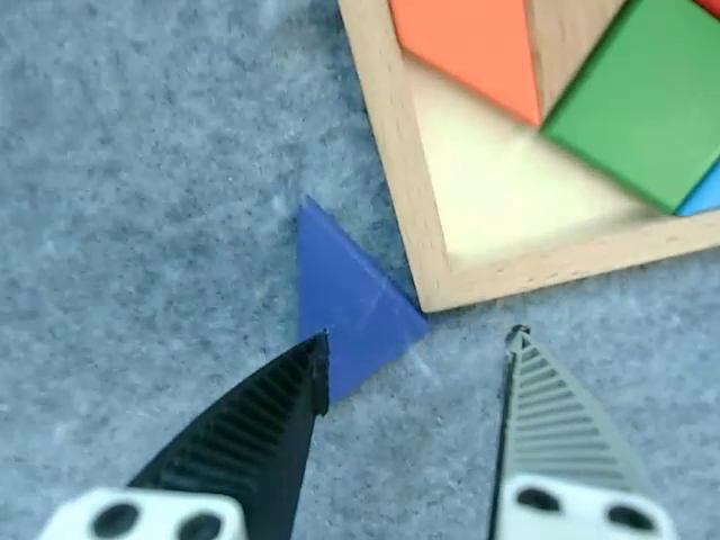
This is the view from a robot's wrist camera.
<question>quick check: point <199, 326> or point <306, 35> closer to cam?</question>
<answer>Point <306, 35>.</answer>
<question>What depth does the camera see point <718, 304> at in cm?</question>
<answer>13.2 centimetres.</answer>
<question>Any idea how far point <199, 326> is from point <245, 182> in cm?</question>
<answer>4.3 centimetres.</answer>
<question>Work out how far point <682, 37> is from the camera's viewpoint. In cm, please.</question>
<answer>10.1 centimetres.</answer>
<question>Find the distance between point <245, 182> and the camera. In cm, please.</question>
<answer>12.4 centimetres.</answer>
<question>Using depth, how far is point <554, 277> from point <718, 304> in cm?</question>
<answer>4.8 centimetres.</answer>
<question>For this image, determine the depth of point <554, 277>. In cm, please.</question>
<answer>12.2 centimetres.</answer>
